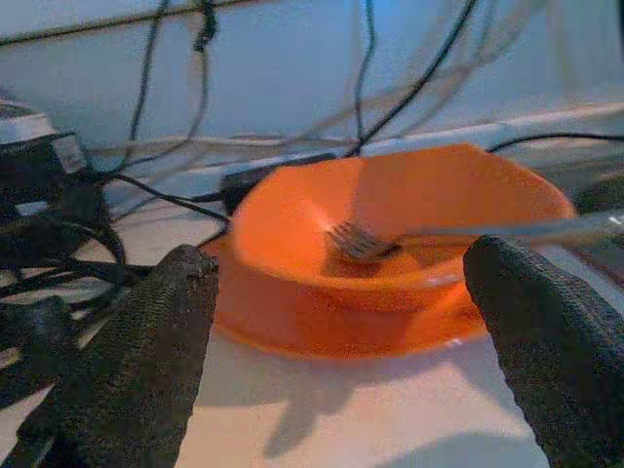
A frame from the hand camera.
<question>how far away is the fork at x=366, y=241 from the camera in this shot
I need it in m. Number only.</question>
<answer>0.289</answer>
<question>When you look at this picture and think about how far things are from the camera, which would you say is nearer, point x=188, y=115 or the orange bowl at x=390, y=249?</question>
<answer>orange bowl at x=390, y=249</answer>
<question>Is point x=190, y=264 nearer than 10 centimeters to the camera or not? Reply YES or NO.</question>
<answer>YES</answer>
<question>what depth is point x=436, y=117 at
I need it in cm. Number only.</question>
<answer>43.8</answer>
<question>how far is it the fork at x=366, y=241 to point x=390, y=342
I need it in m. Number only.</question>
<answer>0.106</answer>
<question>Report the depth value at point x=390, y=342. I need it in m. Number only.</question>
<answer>0.195</answer>
